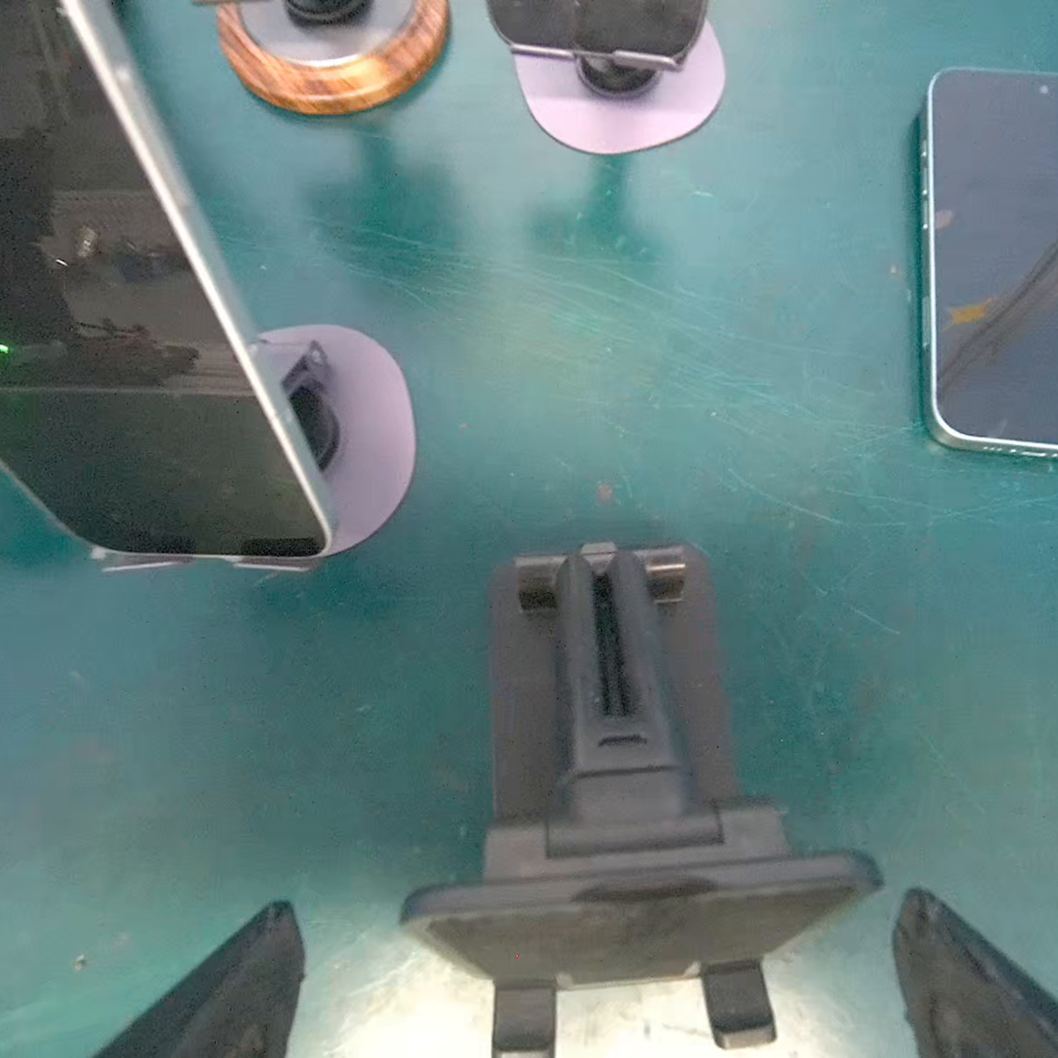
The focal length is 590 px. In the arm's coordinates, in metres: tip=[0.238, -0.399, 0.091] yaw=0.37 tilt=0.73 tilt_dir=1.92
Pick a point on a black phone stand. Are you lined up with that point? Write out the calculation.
Black phone stand: pixel (610, 734)
Going straight down, the gripper lands at: (587, 931)
Gap right in the picture ≈ 0.005 m
Gap up in the picture ≈ 0.028 m
Picture right, in the arm's axes = (cos(yaw), sin(yaw)) = (cos(0.37), sin(0.37)) = (0.932, 0.362)
Picture up, in the arm's axes = (-sin(yaw), cos(yaw)) = (-0.362, 0.932)
Move = gap right * picture right + gap up * picture up = 0.005 * (0.932, 0.362) + 0.028 * (-0.362, 0.932) = (-0.005, 0.028) m
Goal = tip + move = (0.238, -0.399) + (-0.005, 0.028) = (0.233, -0.371) m
Distance to move = sqrt((-0.005)^2 + 0.028^2) = 0.028 m
Lined up (within 0.02 m)? 0.028 >= 0.02, so no
